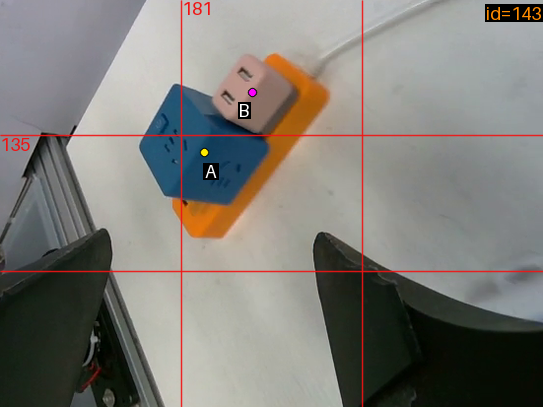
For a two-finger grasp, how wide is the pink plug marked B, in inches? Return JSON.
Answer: {"result_in": 1.8}
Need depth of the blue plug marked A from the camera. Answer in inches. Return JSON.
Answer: {"result_in": 9.6}
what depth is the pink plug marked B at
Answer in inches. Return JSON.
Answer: {"result_in": 9.3}
